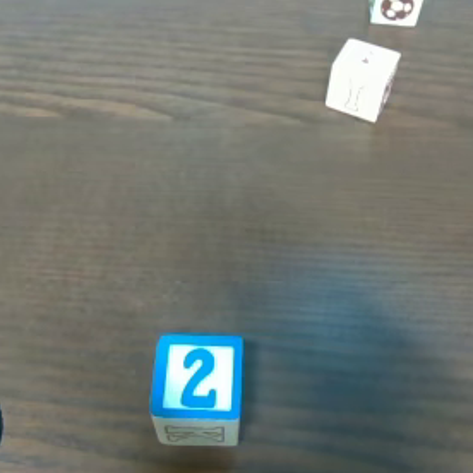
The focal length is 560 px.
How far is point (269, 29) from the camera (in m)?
0.367
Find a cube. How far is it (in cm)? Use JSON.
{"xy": [365, 65], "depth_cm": 29.7}
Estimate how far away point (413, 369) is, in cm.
22.3
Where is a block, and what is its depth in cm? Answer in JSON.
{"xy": [197, 359], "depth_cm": 19.0}
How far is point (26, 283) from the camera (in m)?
0.242
